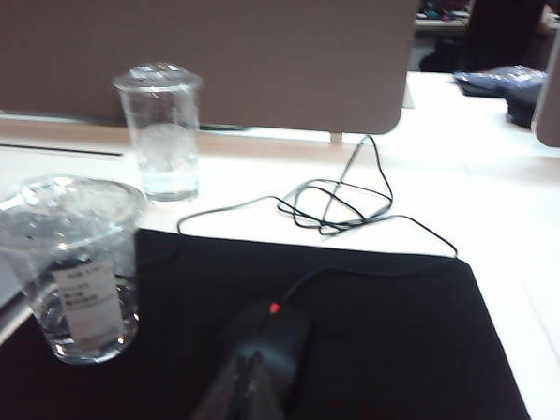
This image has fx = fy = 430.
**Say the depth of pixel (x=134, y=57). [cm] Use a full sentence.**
The photo places pixel (x=134, y=57) at a depth of 71.4 centimeters.

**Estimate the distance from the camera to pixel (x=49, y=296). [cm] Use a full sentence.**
The range from the camera to pixel (x=49, y=296) is 26.3 centimeters.

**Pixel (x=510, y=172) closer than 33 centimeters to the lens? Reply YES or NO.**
NO.

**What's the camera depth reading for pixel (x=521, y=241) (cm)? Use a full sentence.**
In this image, the depth of pixel (x=521, y=241) is roughly 44.7 centimeters.

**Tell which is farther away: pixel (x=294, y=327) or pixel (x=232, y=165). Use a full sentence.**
Given pixel (x=294, y=327) and pixel (x=232, y=165), the farther one from the lens is pixel (x=232, y=165).

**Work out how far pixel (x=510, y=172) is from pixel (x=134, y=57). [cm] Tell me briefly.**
Straight-line distance, pixel (x=510, y=172) to pixel (x=134, y=57): 61.7 centimeters.

